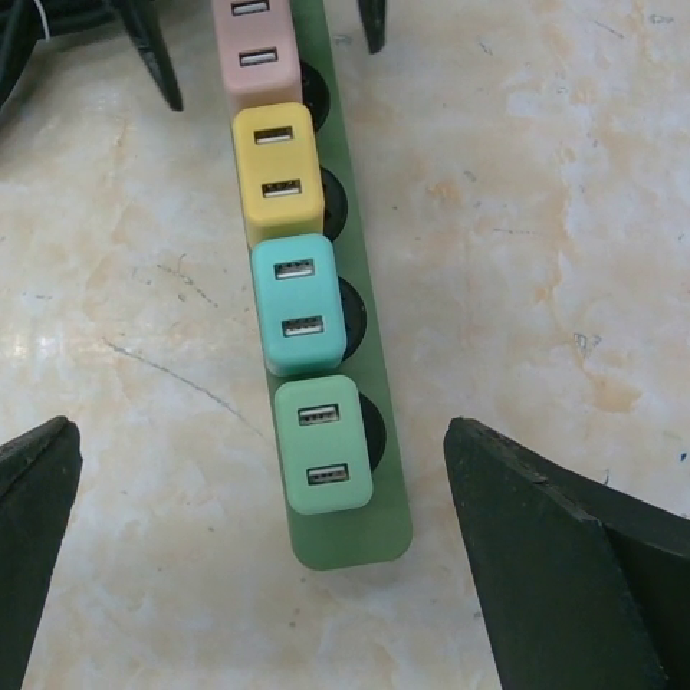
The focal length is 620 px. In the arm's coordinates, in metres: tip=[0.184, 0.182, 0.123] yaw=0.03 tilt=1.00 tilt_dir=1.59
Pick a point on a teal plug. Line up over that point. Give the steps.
Teal plug: pixel (301, 315)
Going straight down, the gripper lands at: (266, 434)
Offset right in the image ~ 0.010 m
Offset up in the image ~ 0.036 m
Image right, in the arm's axes = (cos(yaw), sin(yaw)) = (cos(0.03), sin(0.03)) = (1.000, 0.030)
Image up, in the arm's axes = (-sin(yaw), cos(yaw)) = (-0.030, 1.000)
Move = offset right * image right + offset up * image up = 0.010 * (1.000, 0.030) + 0.036 * (-0.030, 1.000) = (0.009, 0.036) m
Goal = tip + move = (0.184, 0.182) + (0.009, 0.036) = (0.193, 0.218) m
Length of the move = sqrt(0.009**2 + 0.036**2) = 0.037 m
Lined up already (within 0.02 m)? 0.037 >= 0.02, so no
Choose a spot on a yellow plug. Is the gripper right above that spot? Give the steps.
Yellow plug: pixel (270, 130)
Going straight down, the gripper lands at: (266, 434)
Offset right in the image ~ 0.001 m
Offset up in the image ~ 0.096 m
Image right, in the arm's axes = (cos(yaw), sin(yaw)) = (cos(0.03), sin(0.03)) = (1.000, 0.030)
Image up, in the arm's axes = (-sin(yaw), cos(yaw)) = (-0.030, 1.000)
Move = offset right * image right + offset up * image up = 0.001 * (1.000, 0.030) + 0.096 * (-0.030, 1.000) = (-0.002, 0.096) m
Goal = tip + move = (0.184, 0.182) + (-0.002, 0.096) = (0.182, 0.278) m
Length of the move = sqrt((-0.002)**2 + 0.096**2) = 0.096 m
Lined up (within 0.02 m)? 0.096 >= 0.02, so no
